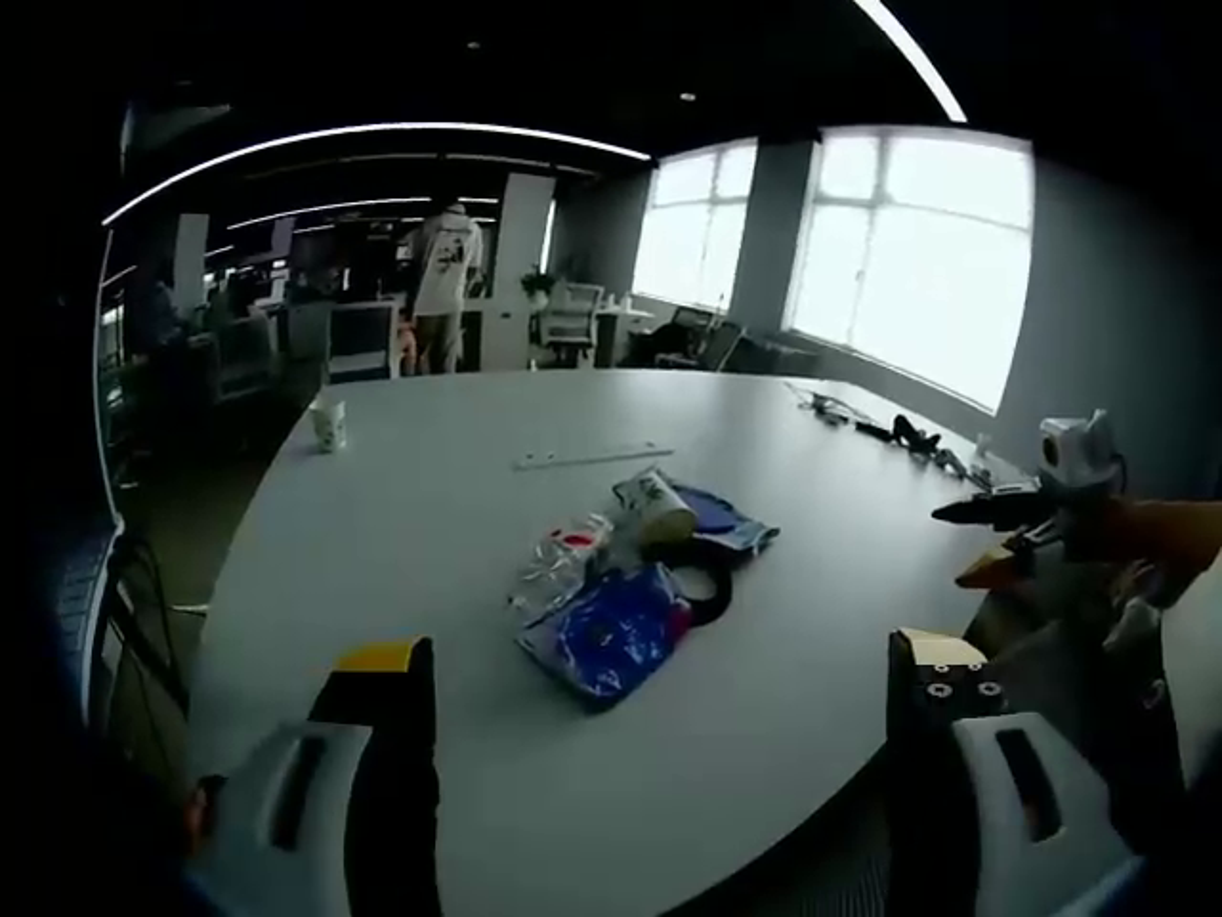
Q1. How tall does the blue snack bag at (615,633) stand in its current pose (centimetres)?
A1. 4.3

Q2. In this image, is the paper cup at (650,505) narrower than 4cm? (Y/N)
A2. N.

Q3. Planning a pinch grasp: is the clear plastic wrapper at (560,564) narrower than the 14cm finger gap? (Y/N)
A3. Y.

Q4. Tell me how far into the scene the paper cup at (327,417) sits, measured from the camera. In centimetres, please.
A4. 51.0

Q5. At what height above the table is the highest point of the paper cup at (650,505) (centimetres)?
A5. 7.1

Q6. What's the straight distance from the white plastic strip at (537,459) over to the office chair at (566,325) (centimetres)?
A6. 286.9

